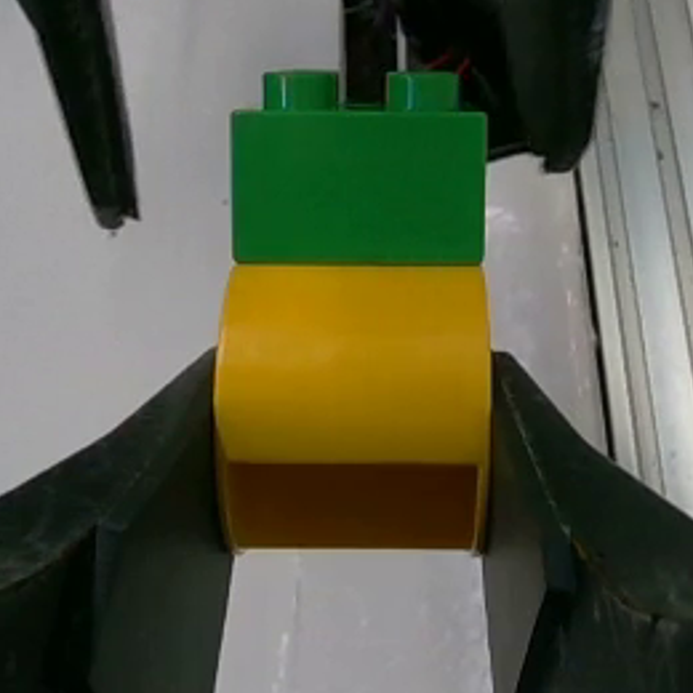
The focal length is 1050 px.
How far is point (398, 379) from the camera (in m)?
0.12
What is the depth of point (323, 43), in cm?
63.4
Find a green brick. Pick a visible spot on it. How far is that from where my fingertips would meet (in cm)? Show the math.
Where the fingertips would meet: at (360, 372), depth ~ 14.9 cm
Green brick: at (334, 185), depth ~ 13.2 cm
Forward = object depth - fingertip depth = 13.2 - 14.9 = -1.7 cm
Right of the fingertips ~ -0.3 cm
Down from the fingertips ~ -2.6 cm
Straight-line distance = sqrt(forward**2 + right**2 + down**2) = sqrt((-1.7)**2 + (-0.3)**2 + (-2.6)**2) = 3.1 cm
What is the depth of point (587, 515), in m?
0.09
